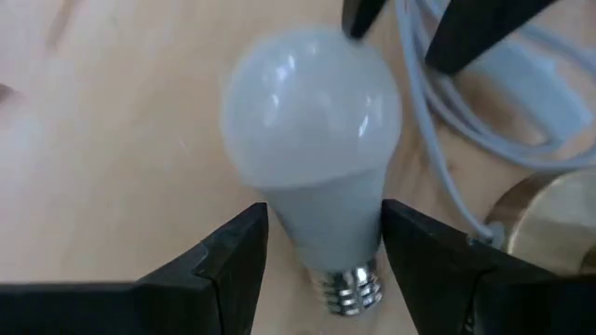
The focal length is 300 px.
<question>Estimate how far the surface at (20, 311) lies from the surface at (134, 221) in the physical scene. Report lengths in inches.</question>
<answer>About 3.0 in.</answer>
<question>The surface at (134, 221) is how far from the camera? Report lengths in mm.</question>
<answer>It's about 107 mm away.</answer>
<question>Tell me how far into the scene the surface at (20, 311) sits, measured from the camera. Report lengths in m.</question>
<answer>About 0.035 m.</answer>
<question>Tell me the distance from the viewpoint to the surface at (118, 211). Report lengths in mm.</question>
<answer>Somewhere near 107 mm.</answer>
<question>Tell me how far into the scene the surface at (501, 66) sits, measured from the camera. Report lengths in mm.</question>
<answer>Roughly 115 mm from the viewpoint.</answer>
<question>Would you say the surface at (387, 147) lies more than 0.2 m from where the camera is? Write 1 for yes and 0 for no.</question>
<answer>0</answer>
